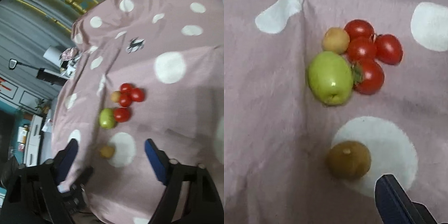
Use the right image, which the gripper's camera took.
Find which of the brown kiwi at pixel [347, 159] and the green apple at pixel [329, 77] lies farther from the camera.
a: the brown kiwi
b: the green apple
b
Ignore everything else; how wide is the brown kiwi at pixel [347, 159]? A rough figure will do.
3cm.
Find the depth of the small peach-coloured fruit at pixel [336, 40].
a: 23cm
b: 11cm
a
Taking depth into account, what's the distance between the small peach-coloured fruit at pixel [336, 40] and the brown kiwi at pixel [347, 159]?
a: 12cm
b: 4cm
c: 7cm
a
